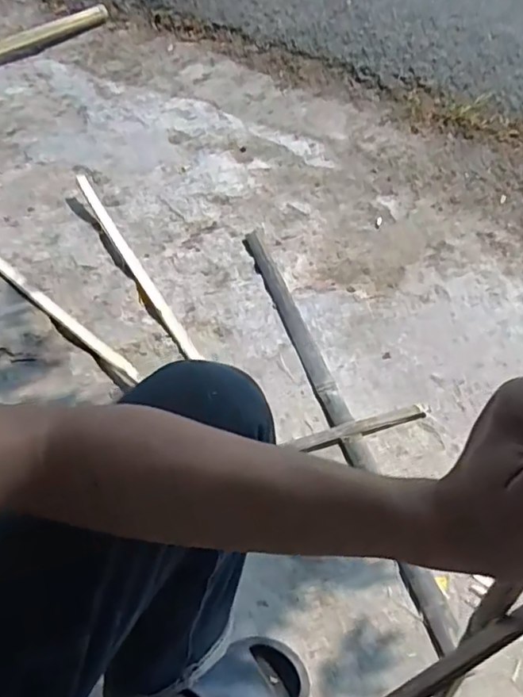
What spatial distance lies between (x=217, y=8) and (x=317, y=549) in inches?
88.70

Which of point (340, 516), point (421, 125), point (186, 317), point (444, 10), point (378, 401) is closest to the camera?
point (340, 516)

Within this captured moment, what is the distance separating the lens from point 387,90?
1800 millimetres

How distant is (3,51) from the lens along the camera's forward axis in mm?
1997

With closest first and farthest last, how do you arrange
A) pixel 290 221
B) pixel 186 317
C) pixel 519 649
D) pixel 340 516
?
pixel 340 516 → pixel 519 649 → pixel 186 317 → pixel 290 221

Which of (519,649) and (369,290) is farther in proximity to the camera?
(369,290)

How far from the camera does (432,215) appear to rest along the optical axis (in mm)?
1476

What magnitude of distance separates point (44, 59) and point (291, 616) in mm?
1961

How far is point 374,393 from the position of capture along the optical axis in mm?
1094

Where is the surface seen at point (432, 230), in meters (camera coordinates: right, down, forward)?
(0.424, -0.292, 1.434)

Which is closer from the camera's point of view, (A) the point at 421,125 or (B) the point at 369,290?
(B) the point at 369,290

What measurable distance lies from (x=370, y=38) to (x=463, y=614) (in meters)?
1.760

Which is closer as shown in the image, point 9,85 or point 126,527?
point 126,527

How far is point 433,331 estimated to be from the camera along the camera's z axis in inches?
46.93

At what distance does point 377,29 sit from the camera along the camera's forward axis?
1.925m

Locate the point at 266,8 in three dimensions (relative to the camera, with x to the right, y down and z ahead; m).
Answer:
(0.017, -1.202, 2.050)

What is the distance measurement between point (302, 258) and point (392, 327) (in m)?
0.269

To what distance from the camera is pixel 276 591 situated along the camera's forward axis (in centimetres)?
85.4

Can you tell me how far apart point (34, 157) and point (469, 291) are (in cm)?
117.1

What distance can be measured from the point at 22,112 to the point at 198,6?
80.2cm

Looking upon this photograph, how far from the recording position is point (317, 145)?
1.665 metres

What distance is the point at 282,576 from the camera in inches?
34.24

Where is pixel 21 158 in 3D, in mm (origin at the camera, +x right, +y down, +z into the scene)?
(-644, -512, 1559)
